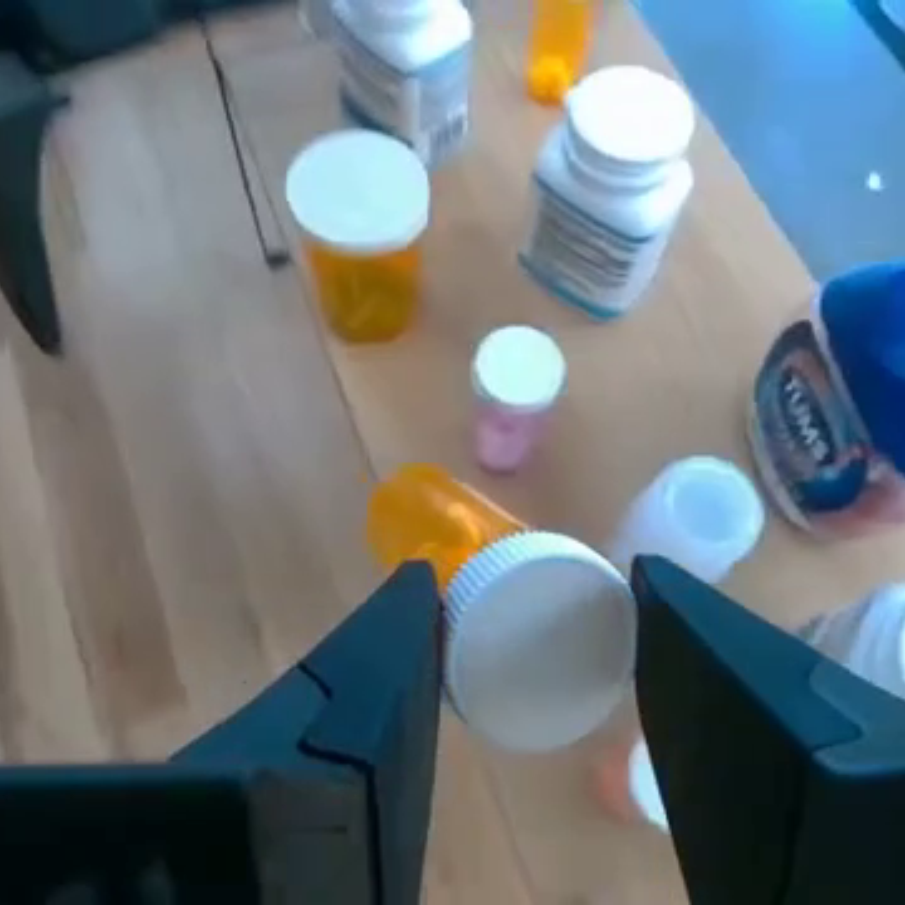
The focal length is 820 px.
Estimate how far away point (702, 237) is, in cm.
33.3
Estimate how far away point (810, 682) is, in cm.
7.1
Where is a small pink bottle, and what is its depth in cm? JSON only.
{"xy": [516, 353], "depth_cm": 24.1}
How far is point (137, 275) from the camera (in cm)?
48.4
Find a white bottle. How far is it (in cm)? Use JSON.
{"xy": [612, 179], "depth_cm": 25.7}
